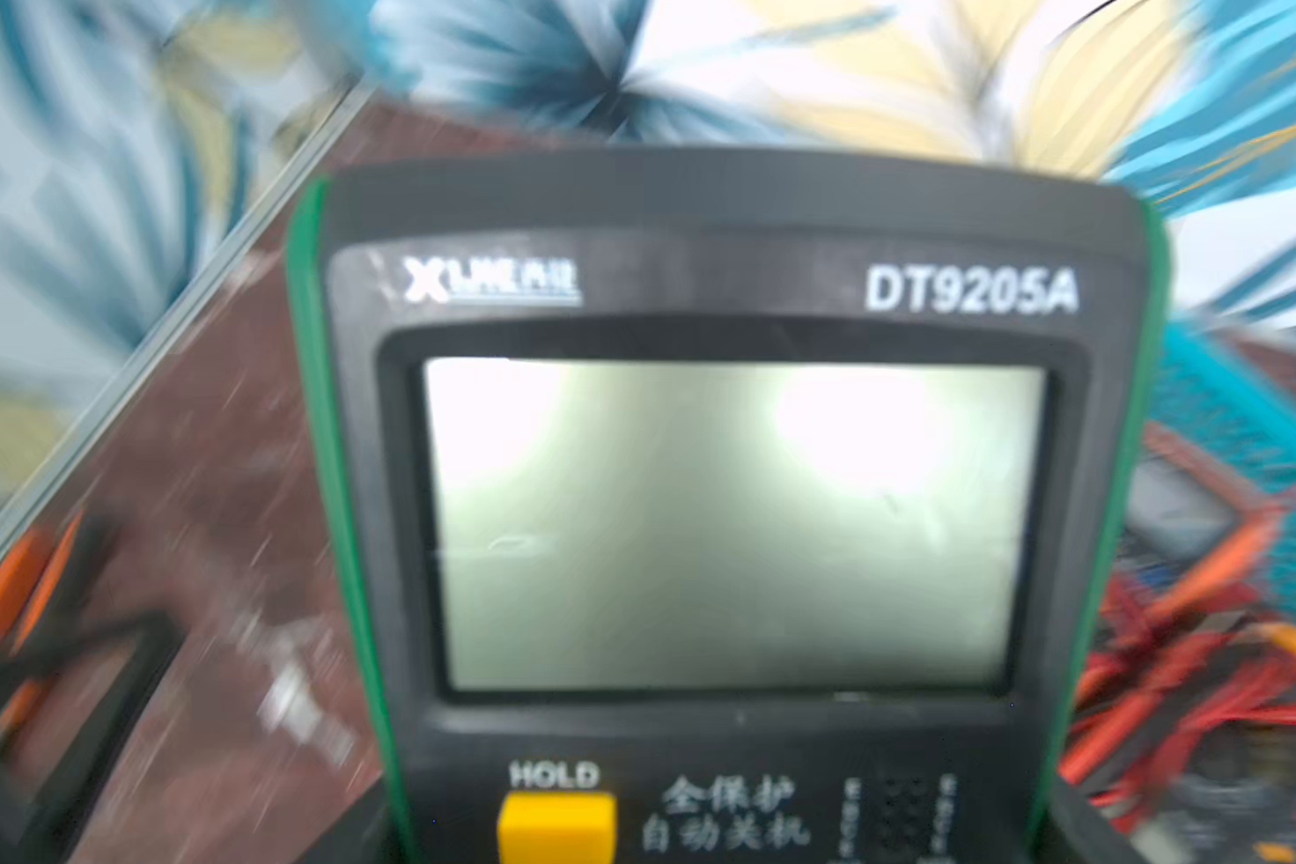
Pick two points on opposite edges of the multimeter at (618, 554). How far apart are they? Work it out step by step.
True size: about 8.1 cm
Edges: (337, 554), (1109, 554)
Apparent size = 1109 - 337 = 772 px
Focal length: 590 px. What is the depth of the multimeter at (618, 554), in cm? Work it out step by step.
Distance = focal length * true size / apparent size = 590 * 8.1 / 772 = 6.2 cm
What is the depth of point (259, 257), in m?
0.494
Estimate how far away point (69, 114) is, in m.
0.426
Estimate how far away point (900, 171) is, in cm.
5.6
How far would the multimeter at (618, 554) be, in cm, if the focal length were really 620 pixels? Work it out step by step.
Distance = focal length * true size / apparent size = 620 * 8.1 / 772 = 6.5 cm
